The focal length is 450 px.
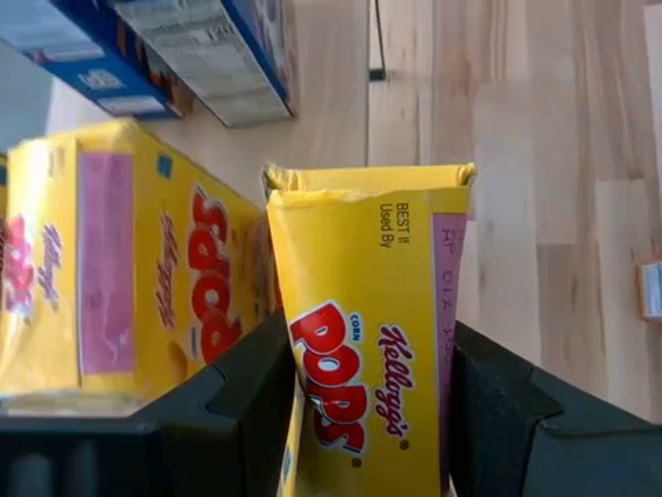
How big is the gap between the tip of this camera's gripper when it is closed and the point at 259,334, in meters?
0.031

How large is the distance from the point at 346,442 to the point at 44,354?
0.254 feet

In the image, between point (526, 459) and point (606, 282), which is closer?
point (526, 459)

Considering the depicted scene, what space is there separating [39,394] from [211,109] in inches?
6.22

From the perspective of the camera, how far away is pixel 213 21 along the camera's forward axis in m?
0.160

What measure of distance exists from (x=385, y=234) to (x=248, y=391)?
0.033m

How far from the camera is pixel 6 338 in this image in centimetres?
10.9

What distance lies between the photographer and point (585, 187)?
1.147ft

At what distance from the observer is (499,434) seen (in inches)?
2.65

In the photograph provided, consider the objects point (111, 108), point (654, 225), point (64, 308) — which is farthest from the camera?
point (654, 225)

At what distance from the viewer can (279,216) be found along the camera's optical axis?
3.00 inches

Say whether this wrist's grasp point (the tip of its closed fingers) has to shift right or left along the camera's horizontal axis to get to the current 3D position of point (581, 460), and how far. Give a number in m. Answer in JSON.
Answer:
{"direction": "right", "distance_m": 0.020}

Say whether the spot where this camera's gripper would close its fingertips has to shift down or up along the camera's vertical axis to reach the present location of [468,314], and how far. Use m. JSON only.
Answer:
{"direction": "down", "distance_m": 0.031}

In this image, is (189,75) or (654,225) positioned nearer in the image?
(189,75)

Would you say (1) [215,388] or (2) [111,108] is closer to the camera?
(1) [215,388]

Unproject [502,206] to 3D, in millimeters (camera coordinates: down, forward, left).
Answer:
(-34, 359, -137)

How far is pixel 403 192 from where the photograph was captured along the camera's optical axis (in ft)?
0.244

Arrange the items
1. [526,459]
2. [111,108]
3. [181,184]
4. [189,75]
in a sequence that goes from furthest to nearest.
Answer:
1. [111,108]
2. [189,75]
3. [181,184]
4. [526,459]

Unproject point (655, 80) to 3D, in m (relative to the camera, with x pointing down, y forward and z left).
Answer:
(-0.132, 0.353, -0.255)

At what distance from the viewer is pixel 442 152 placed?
376mm

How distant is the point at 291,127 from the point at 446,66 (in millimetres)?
210

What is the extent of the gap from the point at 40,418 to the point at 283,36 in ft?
0.732

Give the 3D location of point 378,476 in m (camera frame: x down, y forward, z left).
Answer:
(0.040, 0.077, -0.008)

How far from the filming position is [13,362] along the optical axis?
107 mm

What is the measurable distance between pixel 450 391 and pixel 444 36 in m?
0.383

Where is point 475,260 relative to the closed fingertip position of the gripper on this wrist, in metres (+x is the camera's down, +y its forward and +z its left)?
(-0.011, 0.247, -0.106)

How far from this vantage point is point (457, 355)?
8.2cm
